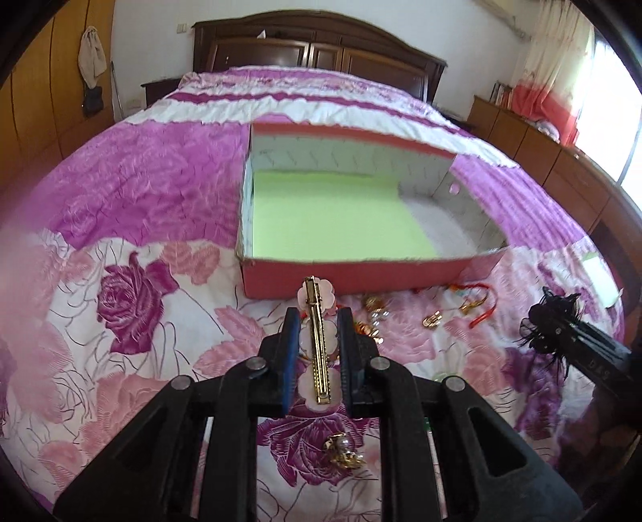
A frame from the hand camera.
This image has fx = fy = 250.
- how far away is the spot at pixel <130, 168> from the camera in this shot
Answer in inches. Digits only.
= 10.8
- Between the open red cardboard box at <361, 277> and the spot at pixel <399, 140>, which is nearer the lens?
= open red cardboard box at <361, 277>
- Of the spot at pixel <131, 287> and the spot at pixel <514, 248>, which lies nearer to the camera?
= spot at pixel <131, 287>
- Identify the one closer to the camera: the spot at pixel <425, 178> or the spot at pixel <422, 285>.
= spot at pixel <422, 285>
